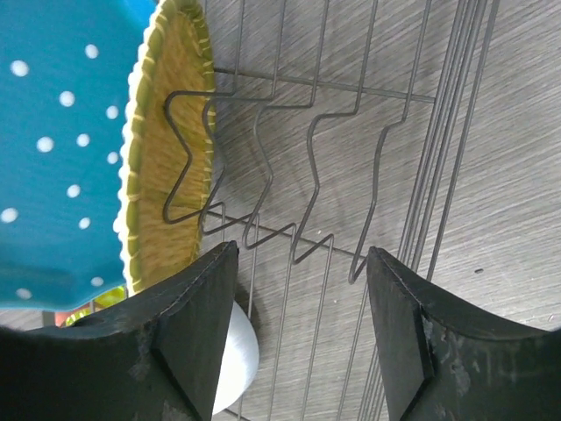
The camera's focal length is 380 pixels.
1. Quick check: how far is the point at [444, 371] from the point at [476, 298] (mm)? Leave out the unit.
215
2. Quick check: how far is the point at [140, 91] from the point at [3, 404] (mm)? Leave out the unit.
154
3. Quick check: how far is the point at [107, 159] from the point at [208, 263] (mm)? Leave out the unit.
150
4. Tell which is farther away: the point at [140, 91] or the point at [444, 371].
point at [140, 91]
